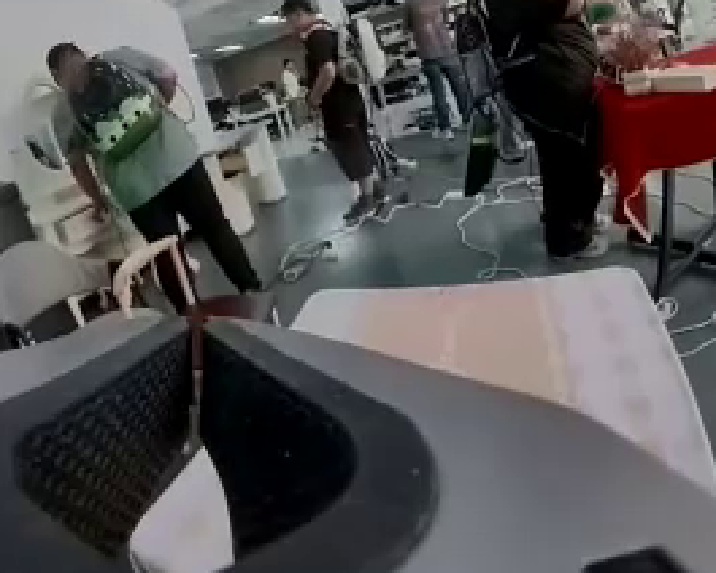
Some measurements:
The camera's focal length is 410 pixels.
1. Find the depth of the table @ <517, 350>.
67.3 centimeters from the camera.
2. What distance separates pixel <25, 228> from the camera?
The depth is 125.1 centimeters.
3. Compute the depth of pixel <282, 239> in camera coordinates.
Depth: 294.0 centimeters.
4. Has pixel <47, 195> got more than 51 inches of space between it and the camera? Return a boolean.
true
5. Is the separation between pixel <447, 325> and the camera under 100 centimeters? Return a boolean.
true
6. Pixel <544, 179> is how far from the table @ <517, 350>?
My estimate is 135.6 centimeters.
